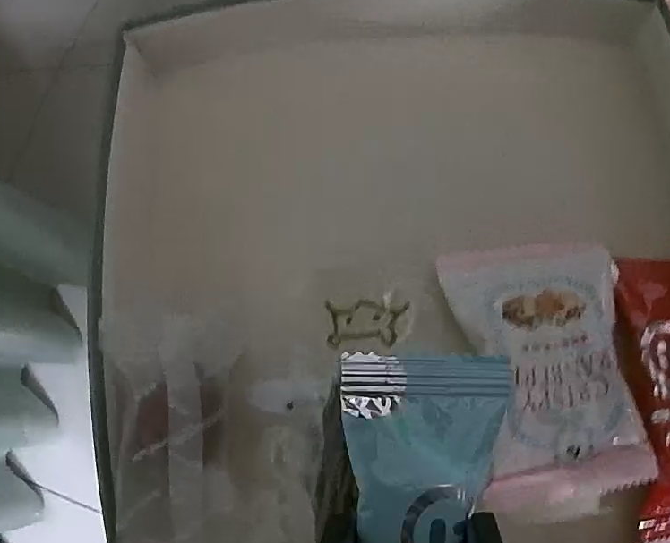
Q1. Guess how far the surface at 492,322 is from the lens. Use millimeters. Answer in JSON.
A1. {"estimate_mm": 160}

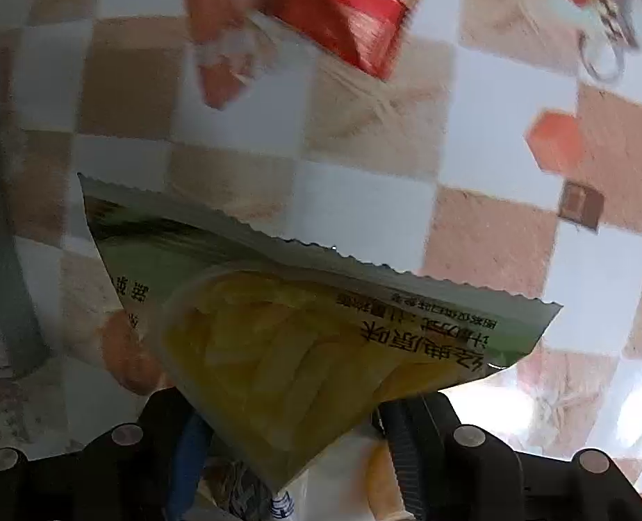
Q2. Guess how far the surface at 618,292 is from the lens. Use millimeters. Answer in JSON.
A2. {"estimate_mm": 151}

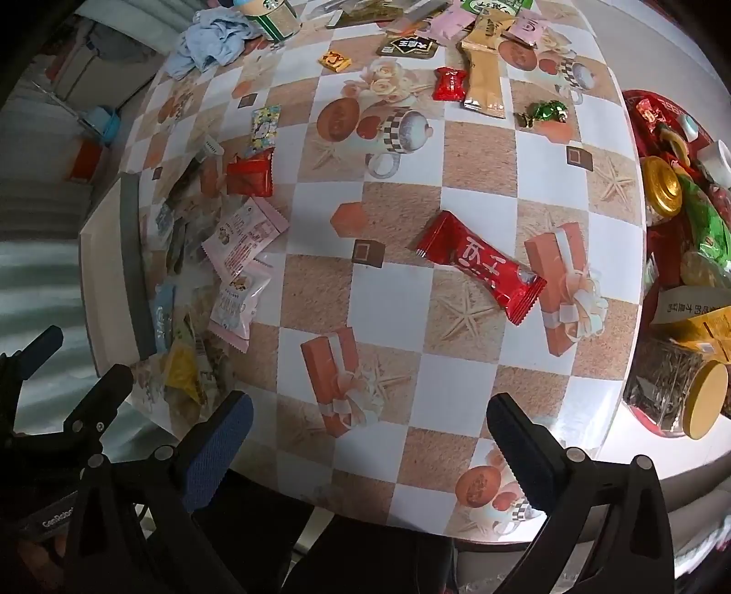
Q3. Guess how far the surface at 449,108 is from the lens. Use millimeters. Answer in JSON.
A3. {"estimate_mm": 187}

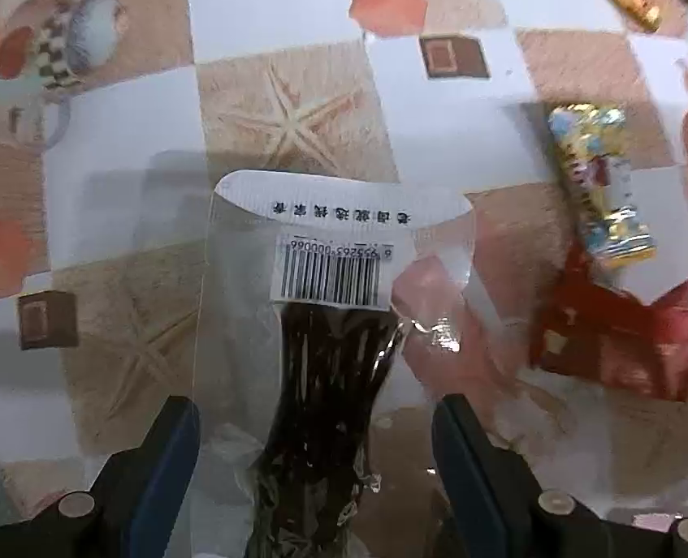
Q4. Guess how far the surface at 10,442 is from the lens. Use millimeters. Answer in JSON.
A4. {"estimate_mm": 143}

